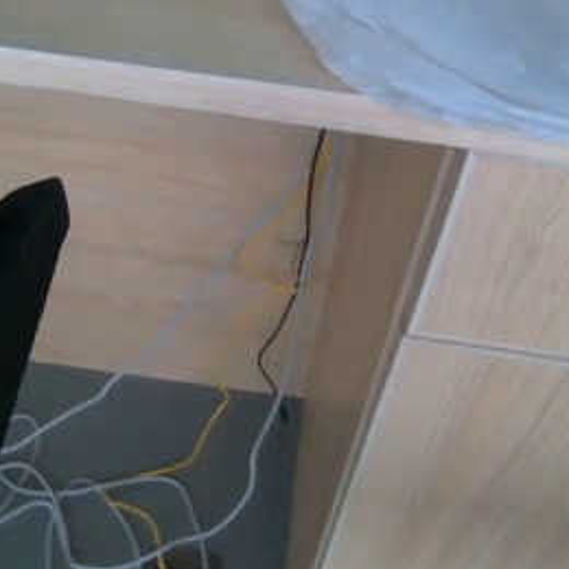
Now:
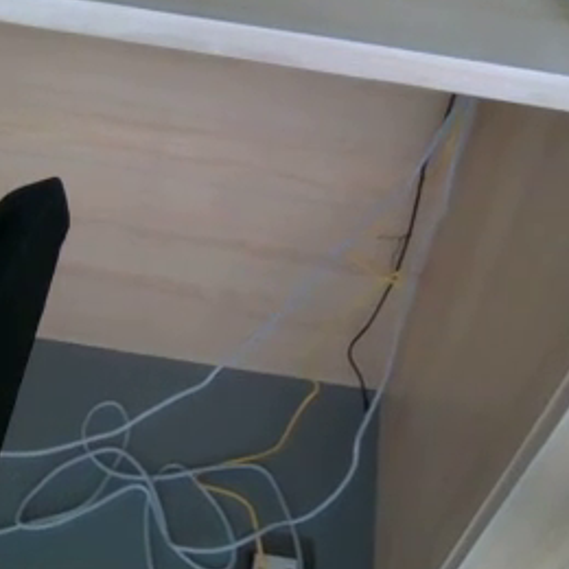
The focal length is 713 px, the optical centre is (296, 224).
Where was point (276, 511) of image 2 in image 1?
[186, 525]
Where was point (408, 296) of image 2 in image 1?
[314, 304]
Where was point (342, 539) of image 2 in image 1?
[251, 554]
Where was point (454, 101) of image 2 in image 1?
hidden
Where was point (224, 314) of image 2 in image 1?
[134, 323]
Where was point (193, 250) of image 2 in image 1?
[94, 259]
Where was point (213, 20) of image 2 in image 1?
out of view
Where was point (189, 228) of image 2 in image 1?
[86, 237]
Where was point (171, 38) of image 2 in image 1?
out of view
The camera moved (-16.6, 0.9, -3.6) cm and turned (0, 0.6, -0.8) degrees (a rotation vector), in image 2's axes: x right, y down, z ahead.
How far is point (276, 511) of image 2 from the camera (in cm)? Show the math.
Same point in image 1: (186, 525)
Lens distortion: small
With the camera's turn undone = (186, 525) rotated by (0, -0.6, 0.8) degrees = (174, 524)
Shift in x = 174 - 276 = -102 px
Pixels from centre = 174 - 296 = -122 px
Depth = (focal length · move right - pixels from centre · move ahead) / shift = (713 · (-16.6) - (-122) · (-3.6)) / (-102) = (-11835.8 - 439.2) / (-102) = -12275 / (-102) = 120.3 cm
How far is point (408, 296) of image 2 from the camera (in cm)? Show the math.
Same point in image 1: (314, 304)
Lens distortion: small
With the camera's turn undone = (314, 304) rotated by (0, -0.6, 0.8) degrees = (305, 304)
Shift in x = 305 - 408 = -103 px
Pixels from centre = 305 - 296 = 9 px
Depth = (focal length · move right - pixels from centre · move ahead) / shift = (713 · (-16.6) - 9 · (-3.6)) / (-103) = (-11835.8 - (-32.4)) / (-103) = -11803.4 / (-103) = 114.6 cm
